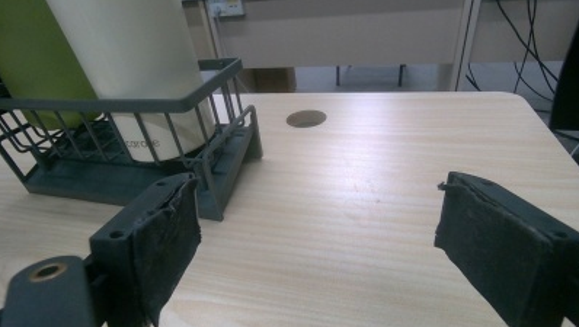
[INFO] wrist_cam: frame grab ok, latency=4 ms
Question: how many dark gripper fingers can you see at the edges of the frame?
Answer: There are two.

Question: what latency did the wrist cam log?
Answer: 4 ms

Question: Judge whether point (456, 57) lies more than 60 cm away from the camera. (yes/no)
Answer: yes

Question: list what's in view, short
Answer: dark rack, white and green containers, table, gripper fingers, cables

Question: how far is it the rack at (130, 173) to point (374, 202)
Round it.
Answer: 22 cm

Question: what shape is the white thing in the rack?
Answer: It's roughly cylindrical.

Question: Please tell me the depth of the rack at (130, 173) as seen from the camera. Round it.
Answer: 29 cm

